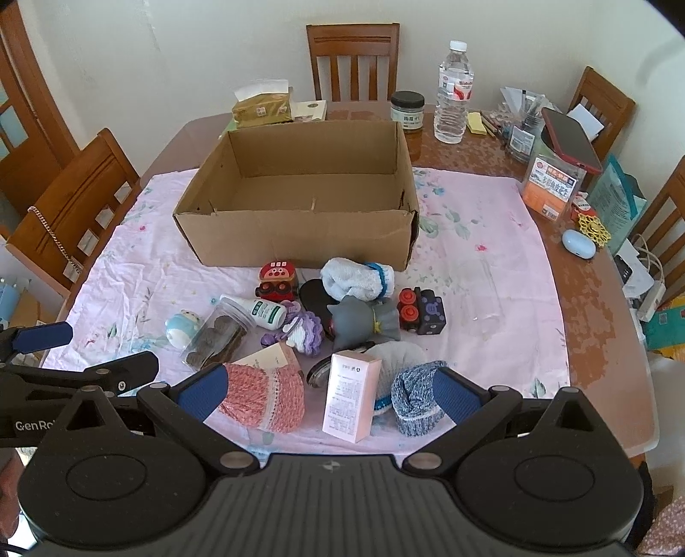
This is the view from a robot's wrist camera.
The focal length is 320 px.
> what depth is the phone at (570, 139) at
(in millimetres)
322 millimetres
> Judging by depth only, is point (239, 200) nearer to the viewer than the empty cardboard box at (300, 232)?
No
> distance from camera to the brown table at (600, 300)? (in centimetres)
35 centimetres
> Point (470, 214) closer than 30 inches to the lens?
Yes
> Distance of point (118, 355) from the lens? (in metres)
0.37 metres
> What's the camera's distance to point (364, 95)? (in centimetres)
121 centimetres
